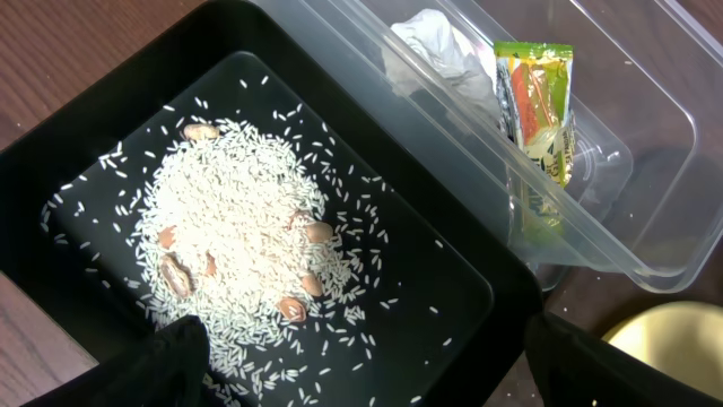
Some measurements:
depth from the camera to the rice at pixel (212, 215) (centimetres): 22.5
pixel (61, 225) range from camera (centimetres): 21.2
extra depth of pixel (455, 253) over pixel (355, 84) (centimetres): 4.4
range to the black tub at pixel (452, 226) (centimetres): 23.7
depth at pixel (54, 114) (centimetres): 18.5
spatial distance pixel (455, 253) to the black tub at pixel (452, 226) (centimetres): 2.4
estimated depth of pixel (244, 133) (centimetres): 23.8
